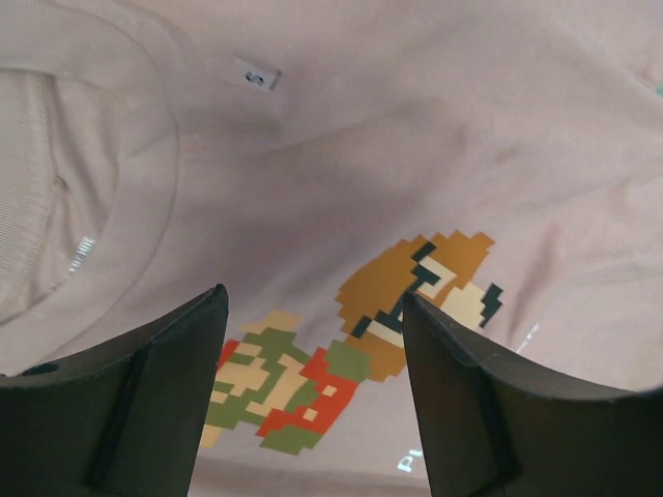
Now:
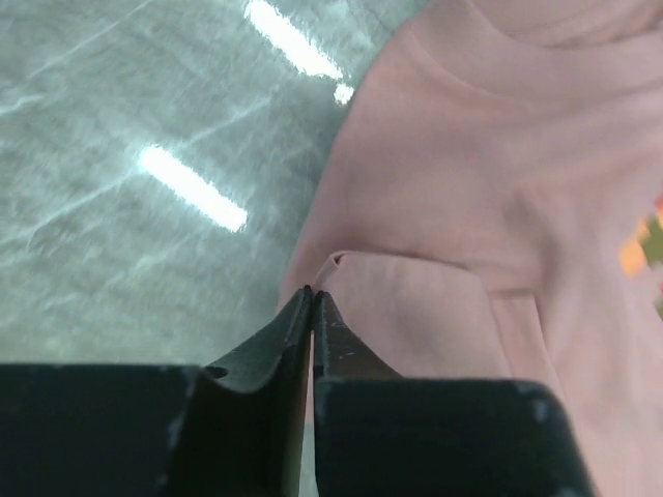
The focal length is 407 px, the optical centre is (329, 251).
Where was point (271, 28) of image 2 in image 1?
out of view
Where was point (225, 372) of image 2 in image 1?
on the gripper
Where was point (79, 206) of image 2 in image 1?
out of view
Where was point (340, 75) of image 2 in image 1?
out of view
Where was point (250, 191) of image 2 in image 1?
out of view
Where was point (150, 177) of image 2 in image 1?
out of view
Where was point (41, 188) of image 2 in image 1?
out of view
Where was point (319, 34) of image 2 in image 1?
out of view
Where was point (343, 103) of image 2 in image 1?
out of view
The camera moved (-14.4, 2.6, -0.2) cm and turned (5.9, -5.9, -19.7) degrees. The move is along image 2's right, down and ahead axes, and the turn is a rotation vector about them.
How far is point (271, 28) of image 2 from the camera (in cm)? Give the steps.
Match in image 1: out of view, so can't triangulate
Estimated depth: about 16.2 cm
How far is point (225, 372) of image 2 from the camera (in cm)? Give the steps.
Match in image 1: it moves with the camera, so can't triangulate
Estimated depth: about 7.5 cm
